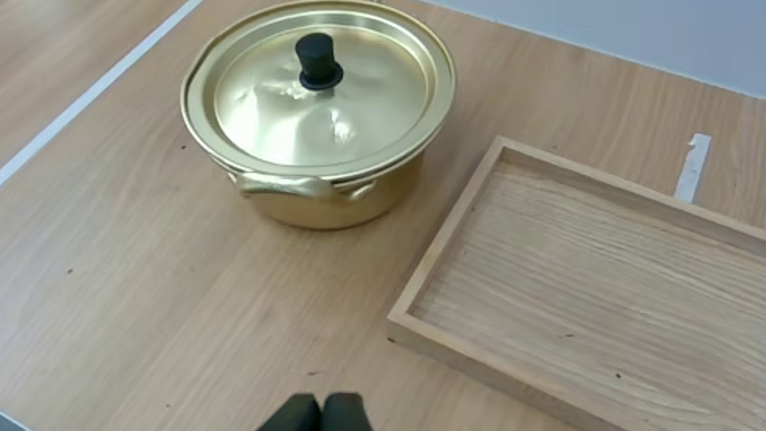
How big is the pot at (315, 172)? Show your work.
True span ≈ 16.5 cm
Edges: (252, 16), (410, 193)
Span in pixels = sqrt((410 - 252)^2 + (193 - 16)^2) = 237 px
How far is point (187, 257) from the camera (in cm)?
40.0
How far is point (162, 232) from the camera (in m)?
0.412
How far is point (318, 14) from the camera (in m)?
0.421
